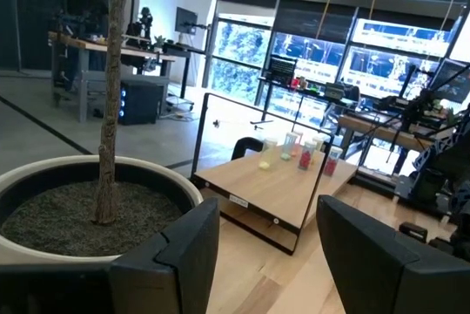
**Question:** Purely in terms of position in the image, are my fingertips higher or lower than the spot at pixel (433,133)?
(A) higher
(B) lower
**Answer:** B

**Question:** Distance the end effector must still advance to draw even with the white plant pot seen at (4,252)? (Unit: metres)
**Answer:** 0.012 meters

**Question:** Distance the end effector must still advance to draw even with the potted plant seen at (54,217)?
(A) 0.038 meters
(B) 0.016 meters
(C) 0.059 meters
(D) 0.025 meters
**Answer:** C

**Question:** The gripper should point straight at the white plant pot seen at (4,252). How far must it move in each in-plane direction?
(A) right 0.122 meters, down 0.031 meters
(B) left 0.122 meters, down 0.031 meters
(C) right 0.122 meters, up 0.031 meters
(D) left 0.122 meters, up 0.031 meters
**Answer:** B

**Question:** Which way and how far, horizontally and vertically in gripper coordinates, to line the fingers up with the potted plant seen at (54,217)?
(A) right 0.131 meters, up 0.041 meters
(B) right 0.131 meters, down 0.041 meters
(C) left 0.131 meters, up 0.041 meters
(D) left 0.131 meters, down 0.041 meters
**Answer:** D

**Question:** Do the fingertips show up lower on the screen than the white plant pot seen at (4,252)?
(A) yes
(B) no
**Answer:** B

